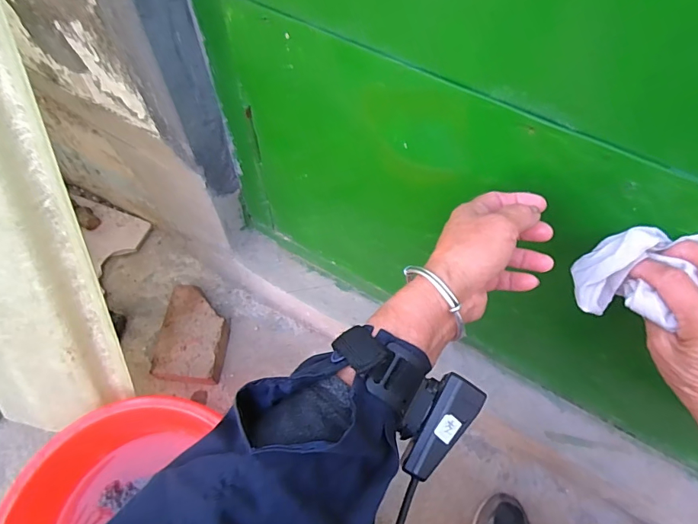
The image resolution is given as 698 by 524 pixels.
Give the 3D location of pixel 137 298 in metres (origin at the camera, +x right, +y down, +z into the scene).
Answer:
(-0.405, 0.071, 0.834)

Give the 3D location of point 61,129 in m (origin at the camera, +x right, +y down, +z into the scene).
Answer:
(-0.471, -0.217, 0.714)

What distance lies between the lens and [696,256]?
31.5cm

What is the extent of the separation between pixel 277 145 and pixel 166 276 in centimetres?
45.1

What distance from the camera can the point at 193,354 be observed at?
0.735 m

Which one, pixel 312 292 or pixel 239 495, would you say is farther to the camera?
pixel 312 292

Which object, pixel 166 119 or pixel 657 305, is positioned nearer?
pixel 657 305

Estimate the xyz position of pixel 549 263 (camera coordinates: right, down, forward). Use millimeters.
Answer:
(164, 1, 356)

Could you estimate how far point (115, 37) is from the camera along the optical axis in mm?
455

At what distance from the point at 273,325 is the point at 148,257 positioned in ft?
0.981

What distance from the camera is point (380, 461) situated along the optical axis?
0.254m

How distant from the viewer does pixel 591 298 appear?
13.98 inches

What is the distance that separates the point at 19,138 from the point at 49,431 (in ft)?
1.837

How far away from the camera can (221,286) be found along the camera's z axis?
851mm

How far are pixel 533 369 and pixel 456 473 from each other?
0.683ft

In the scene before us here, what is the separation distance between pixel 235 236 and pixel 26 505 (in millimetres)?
484

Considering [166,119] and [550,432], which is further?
[550,432]

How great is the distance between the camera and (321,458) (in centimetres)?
24.3

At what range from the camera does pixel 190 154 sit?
55.9cm

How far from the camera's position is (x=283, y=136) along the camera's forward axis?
52.4 centimetres

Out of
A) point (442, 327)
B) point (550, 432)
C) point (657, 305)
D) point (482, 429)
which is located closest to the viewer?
point (442, 327)

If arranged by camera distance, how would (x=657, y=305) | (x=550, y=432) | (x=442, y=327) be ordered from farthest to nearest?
(x=550, y=432)
(x=657, y=305)
(x=442, y=327)

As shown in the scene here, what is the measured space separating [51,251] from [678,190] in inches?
22.50
